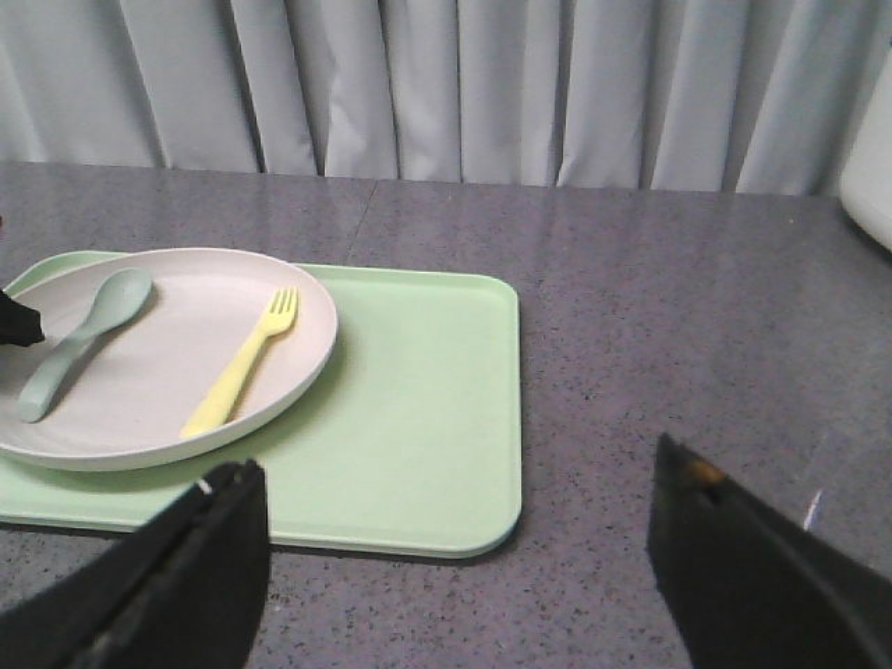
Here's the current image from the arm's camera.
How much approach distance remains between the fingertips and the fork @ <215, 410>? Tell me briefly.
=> Still 10.0 inches.
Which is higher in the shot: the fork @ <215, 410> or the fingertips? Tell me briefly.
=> In the shot, the fork @ <215, 410> appears higher than the fingertips.
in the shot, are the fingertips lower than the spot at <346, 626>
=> No.
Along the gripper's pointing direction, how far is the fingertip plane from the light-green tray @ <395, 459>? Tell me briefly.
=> About 9.1 inches.
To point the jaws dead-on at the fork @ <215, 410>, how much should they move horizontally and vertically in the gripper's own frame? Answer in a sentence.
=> The gripper should go 5.3 inches left and 4.7 inches down.
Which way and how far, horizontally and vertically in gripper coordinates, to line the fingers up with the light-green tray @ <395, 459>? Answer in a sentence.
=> Shift 1.2 inches left and 5.4 inches down.
